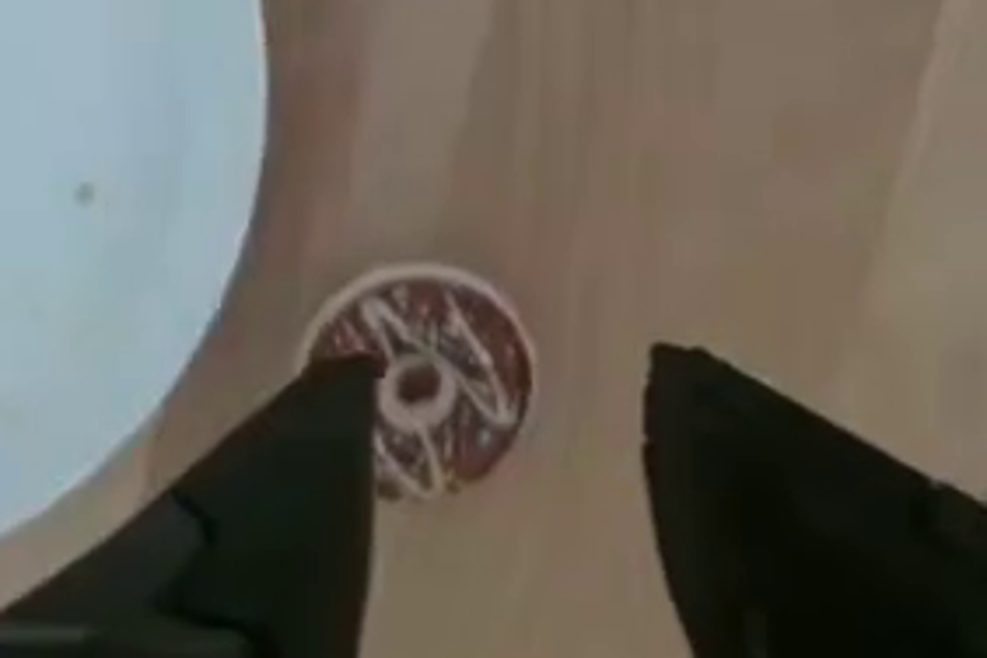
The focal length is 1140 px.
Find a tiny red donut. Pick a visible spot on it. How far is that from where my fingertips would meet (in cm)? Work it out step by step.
Where the fingertips would meet: pixel (499, 378), depth ≈ 11.0 cm
Tiny red donut: pixel (421, 313), depth ≈ 23.1 cm
Forward = object depth - fingertip depth = 23.1 - 11.0 = 12.1 cm
Right of the fingertips ≈ -0.5 cm
Down from the fingertips ≈ 0.8 cm
Total distance = √(forward² + right² + down²) = √(12.1² + (-0.5)² + 0.8²) = 12.1 cm
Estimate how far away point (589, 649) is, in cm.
25.7
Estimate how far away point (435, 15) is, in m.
0.238
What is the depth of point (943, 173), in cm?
25.2
